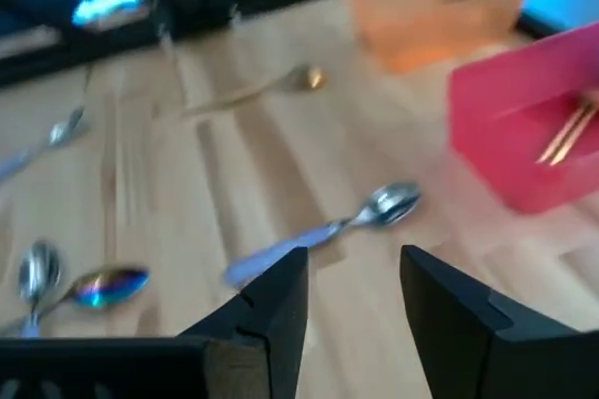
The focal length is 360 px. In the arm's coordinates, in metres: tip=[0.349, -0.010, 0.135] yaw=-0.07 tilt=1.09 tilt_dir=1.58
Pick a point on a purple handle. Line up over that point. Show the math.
Purple handle: pixel (253, 265)
Where the gripper would land: (373, 389)
Offset right in the picture ≈ -0.084 m
Offset up in the picture ≈ 0.087 m
Picture right, in the arm's axes = (cos(yaw), sin(yaw)) = (cos(-0.07), sin(-0.07)) = (0.998, -0.070)
Picture up, in the arm's axes = (-sin(yaw), cos(yaw)) = (0.070, 0.998)
Move = offset right × picture right + offset up × picture up = -0.084 × (0.998, -0.070) + 0.087 × (0.070, 0.998) = (-0.078, 0.093) m
Target = tip + move = (0.349, -0.010) + (-0.078, 0.093) = (0.271, 0.083) m
Distance to move = √((-0.078)² + 0.093²) = 0.121 m
Already lined up (within 0.02 m)? 0.121 ≥ 0.02, so no
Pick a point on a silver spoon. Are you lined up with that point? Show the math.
Silver spoon: pixel (391, 203)
Where the gripper would land: (373, 389)
Offset right in the picture ≈ 0.026 m
Offset up in the picture ≈ 0.131 m
Picture right, in the arm's axes = (cos(yaw), sin(yaw)) = (cos(-0.07), sin(-0.07)) = (0.998, -0.070)
Picture up, in the arm's axes = (-sin(yaw), cos(yaw)) = (0.070, 0.998)
Move = offset right × picture right + offset up × picture up = 0.026 × (0.998, -0.070) + 0.131 × (0.070, 0.998) = (0.035, 0.129) m
Target = tip + move = (0.349, -0.010) + (0.035, 0.129) = (0.384, 0.119) m
Distance to move = √(0.035² + 0.129²) = 0.134 m
Lined up (within 0.02 m)? 0.134 ≥ 0.02, so no
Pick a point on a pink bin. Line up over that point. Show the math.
Pink bin: pixel (514, 90)
Where the gripper would land: (373, 389)
Offset right in the picture ≈ 0.155 m
Offset up in the picture ≈ 0.247 m
Picture right, in the arm's axes = (cos(yaw), sin(yaw)) = (cos(-0.07), sin(-0.07)) = (0.998, -0.070)
Picture up, in the arm's axes = (-sin(yaw), cos(yaw)) = (0.070, 0.998)
Move = offset right × picture right + offset up × picture up = 0.155 × (0.998, -0.070) + 0.247 × (0.070, 0.998) = (0.172, 0.236) m
Target = tip + move = (0.349, -0.010) + (0.172, 0.236) = (0.521, 0.226) m
Distance to move = √(0.172² + 0.236²) = 0.292 m
Already lined up (within 0.02 m)? 0.292 ≥ 0.02, so no
